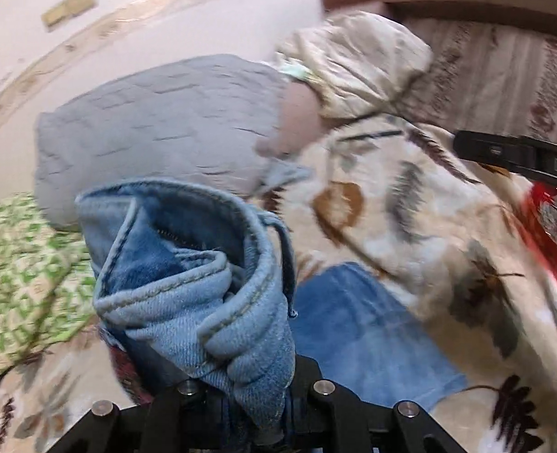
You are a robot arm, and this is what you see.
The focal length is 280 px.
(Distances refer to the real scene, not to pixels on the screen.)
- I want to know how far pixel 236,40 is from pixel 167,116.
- ~49.8 centimeters
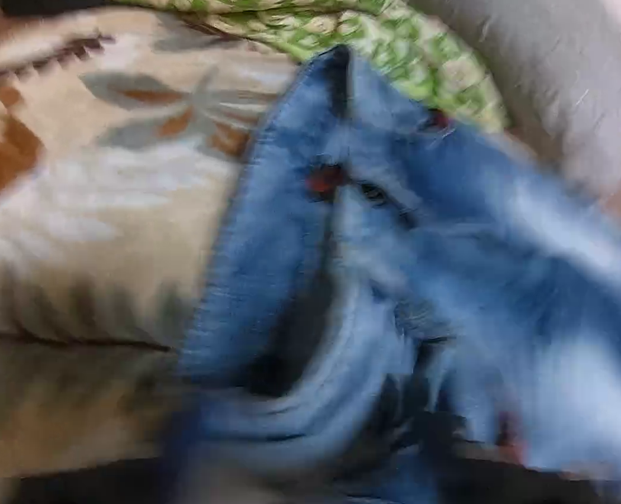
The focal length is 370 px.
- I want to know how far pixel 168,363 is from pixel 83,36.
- ~32.0 centimeters
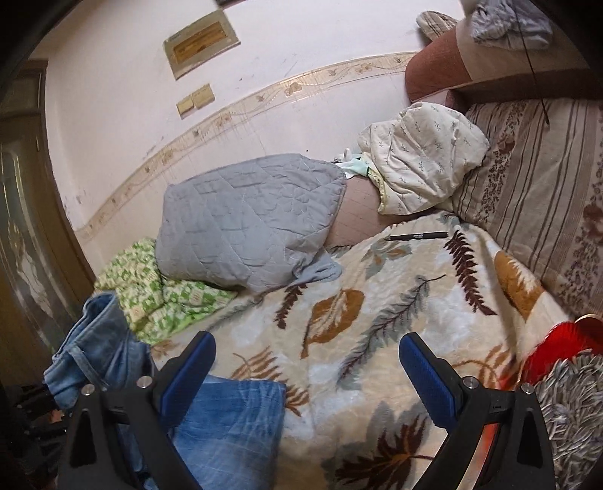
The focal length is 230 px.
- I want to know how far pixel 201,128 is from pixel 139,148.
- ~35.2 centimeters
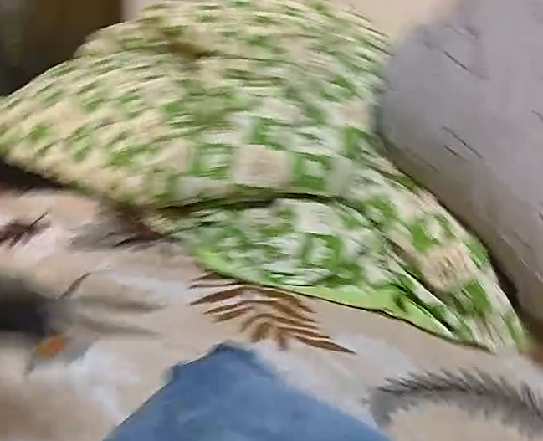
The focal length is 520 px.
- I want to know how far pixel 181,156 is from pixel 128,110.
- ~11.9 centimeters
